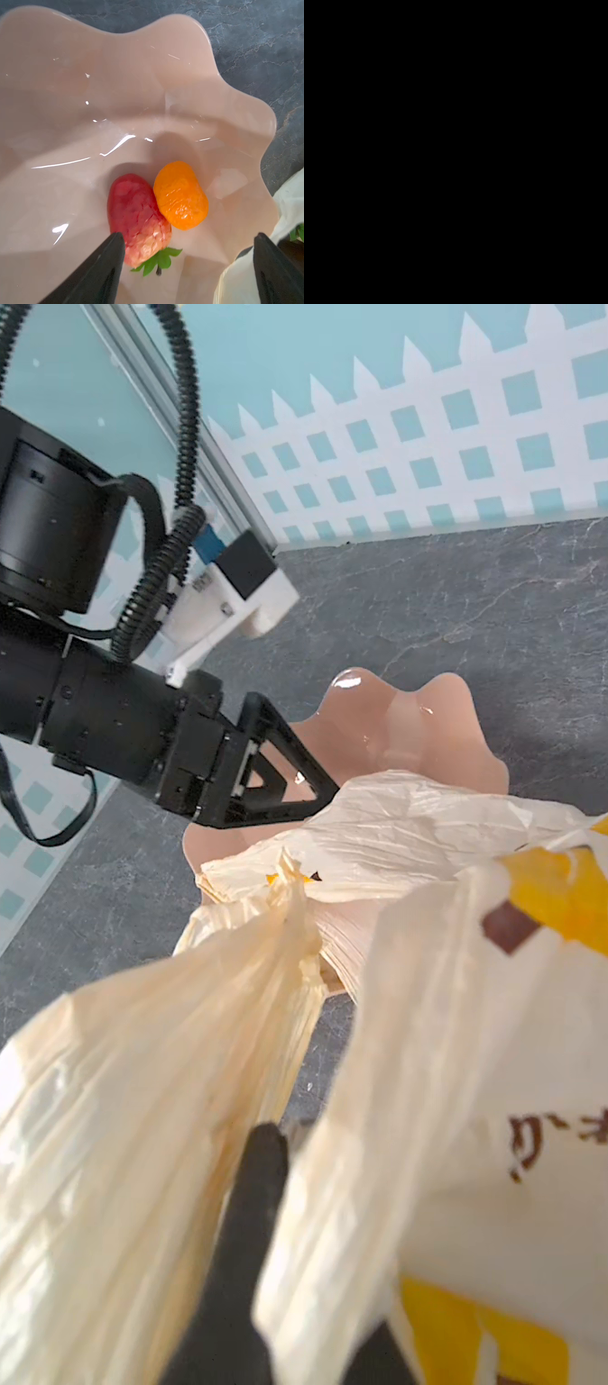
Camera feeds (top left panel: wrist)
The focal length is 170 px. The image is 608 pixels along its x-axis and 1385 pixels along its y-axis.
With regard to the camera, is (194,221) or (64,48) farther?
(194,221)

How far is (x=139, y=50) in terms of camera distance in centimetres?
12.8

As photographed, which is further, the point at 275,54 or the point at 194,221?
the point at 275,54

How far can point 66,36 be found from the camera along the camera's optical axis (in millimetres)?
116

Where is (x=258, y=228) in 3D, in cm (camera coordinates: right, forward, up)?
(10.1, 14.6, -6.8)

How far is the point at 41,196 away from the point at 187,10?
21.6 centimetres

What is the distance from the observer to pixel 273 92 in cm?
19.9

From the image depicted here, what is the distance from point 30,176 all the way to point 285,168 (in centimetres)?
29.3

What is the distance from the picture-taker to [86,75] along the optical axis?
0.14m

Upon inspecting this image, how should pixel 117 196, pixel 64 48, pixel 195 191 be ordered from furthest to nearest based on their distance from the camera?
1. pixel 117 196
2. pixel 195 191
3. pixel 64 48

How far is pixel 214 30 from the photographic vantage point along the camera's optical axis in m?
0.18

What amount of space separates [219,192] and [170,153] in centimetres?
6.6

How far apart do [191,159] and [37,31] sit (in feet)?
0.48

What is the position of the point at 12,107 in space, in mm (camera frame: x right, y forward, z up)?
(-87, 130, 27)

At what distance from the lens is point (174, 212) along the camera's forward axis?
142mm

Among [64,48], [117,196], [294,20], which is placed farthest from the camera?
[294,20]

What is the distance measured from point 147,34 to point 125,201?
12.6 centimetres

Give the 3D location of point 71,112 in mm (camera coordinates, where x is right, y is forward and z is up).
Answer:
(-61, 150, 30)

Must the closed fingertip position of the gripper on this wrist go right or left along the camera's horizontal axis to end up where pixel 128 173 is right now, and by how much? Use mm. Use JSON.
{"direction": "left", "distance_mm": 40}

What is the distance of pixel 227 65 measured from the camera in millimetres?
187

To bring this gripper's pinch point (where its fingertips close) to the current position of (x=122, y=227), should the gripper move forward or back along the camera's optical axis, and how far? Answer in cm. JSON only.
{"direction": "forward", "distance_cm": 5.8}

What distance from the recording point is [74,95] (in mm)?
143

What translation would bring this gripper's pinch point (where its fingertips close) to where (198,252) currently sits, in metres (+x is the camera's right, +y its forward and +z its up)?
(0.029, 0.075, -0.047)

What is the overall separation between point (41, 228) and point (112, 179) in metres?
0.06

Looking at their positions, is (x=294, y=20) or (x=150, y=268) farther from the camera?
(x=294, y=20)

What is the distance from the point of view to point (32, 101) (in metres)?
0.13

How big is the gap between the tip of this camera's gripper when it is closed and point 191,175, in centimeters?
6.3
